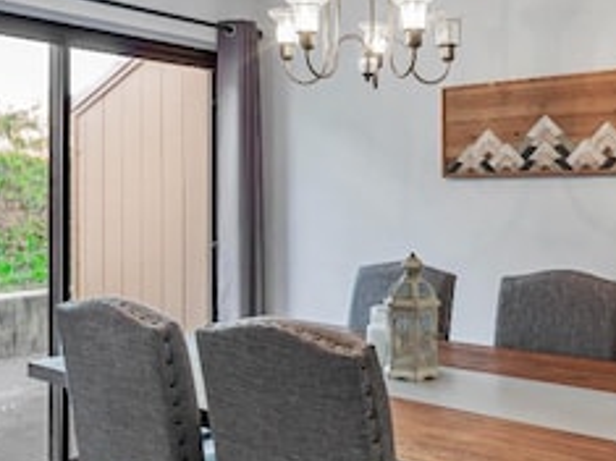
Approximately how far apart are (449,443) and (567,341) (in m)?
1.05

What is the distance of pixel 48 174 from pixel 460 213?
6.26 ft

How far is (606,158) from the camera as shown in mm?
3011

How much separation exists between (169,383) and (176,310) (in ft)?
8.52

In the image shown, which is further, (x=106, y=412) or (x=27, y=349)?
(x=27, y=349)

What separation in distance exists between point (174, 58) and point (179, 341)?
2.66 metres

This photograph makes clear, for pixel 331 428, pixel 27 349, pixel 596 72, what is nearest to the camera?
pixel 331 428

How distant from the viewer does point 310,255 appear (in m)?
4.21

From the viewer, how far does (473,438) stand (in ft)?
5.46

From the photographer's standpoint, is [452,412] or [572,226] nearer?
[452,412]

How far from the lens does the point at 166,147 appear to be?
433cm

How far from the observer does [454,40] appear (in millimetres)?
2291

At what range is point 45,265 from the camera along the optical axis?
12.4ft

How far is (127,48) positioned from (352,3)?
116 cm

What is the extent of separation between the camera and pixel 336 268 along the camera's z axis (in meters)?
4.09

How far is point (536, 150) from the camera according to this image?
3221 mm

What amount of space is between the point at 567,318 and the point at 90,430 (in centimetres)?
150

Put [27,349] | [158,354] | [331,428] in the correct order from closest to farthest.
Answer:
[331,428]
[158,354]
[27,349]

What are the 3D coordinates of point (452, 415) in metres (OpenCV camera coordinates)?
(0.35, 0.44, 1.85)

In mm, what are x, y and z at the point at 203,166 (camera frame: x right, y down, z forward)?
(-562, -363, 4448)

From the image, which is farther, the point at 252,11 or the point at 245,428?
the point at 252,11

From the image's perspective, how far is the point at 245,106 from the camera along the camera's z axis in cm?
421

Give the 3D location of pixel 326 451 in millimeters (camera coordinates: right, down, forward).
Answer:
(42, 424, 1508)
